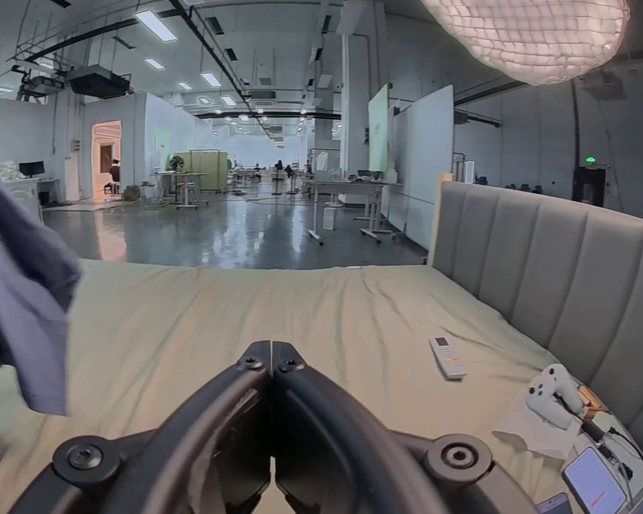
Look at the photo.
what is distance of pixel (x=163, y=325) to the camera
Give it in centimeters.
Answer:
Close to 57.0 centimeters.
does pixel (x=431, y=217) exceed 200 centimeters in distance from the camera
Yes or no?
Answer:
yes
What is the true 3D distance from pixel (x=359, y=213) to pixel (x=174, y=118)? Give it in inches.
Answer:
Roughly 225.3 inches.
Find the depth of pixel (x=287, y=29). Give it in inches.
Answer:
Looks like 207.2 inches.
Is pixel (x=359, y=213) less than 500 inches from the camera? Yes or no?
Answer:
yes
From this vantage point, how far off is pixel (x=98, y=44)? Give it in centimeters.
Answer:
That's 368.8 centimeters.
